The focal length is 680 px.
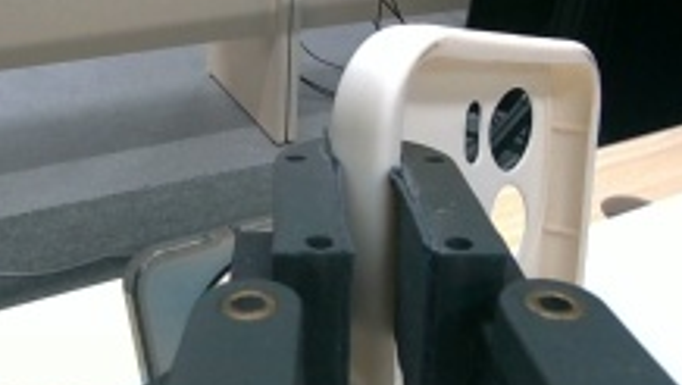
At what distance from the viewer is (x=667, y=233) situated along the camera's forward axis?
464 mm

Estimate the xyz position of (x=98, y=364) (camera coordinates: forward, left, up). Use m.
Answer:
(0.361, 0.130, -0.092)

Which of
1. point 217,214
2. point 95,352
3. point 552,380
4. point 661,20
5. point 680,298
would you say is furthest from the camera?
point 217,214

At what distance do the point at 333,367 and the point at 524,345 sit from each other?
0.026 m

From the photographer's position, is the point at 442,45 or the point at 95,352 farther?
the point at 95,352

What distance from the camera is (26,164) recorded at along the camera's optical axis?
68.47 inches

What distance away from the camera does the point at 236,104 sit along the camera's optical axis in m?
2.095

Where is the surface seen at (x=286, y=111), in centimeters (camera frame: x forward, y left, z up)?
(182.6, 15.0, 22.2)

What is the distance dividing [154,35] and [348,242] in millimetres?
1585

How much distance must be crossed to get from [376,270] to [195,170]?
170.8 centimetres

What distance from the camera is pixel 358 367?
0.106 meters

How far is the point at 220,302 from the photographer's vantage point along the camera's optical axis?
0.072 m

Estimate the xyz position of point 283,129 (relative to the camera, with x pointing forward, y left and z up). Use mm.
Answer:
(1856, 161, 173)

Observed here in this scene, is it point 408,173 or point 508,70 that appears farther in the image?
point 508,70

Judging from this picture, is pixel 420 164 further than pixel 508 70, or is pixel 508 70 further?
pixel 508 70

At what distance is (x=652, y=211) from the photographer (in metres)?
0.484

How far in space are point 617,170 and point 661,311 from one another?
20.1 cm

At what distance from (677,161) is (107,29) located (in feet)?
4.145

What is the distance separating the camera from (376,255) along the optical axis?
4.02 inches

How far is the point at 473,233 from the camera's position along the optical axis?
0.083 m

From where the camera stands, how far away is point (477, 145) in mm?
176

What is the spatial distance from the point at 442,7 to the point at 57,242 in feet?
3.828

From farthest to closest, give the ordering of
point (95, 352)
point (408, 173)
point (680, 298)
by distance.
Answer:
point (680, 298)
point (95, 352)
point (408, 173)
